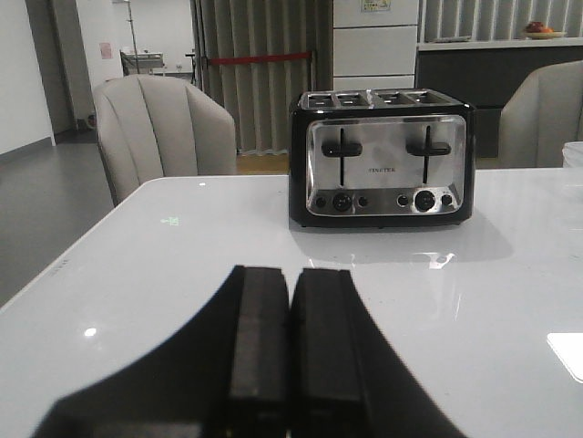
(1) quick check: the spot at [340, 390] or the spot at [419, 330] closer to cam?
Solution: the spot at [340, 390]
(2) Length of the straight line joining the spot at [537, 262] and the spot at [555, 236] in cm?
Solution: ~9.1 centimetres
(3) What's the range from the camera to the spot at [555, 236] in cm?
Solution: ~60.9 centimetres
(4) Is distance camera to the spot at [537, 262] smaller than 110 centimetres?
Solution: yes
